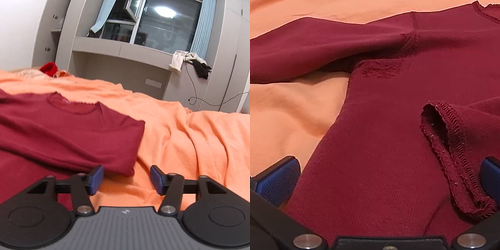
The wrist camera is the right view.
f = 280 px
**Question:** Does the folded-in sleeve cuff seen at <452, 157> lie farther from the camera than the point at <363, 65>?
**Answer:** no

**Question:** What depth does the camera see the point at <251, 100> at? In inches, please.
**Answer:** ~8.5 inches

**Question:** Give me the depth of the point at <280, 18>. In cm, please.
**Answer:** ~38.5 centimetres

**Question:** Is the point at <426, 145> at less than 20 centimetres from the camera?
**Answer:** yes

